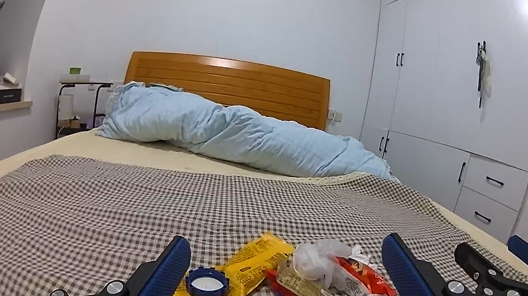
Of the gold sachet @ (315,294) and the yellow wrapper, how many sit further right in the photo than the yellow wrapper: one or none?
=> one
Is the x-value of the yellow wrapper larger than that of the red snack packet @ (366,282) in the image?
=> no
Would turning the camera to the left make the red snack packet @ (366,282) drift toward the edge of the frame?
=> yes
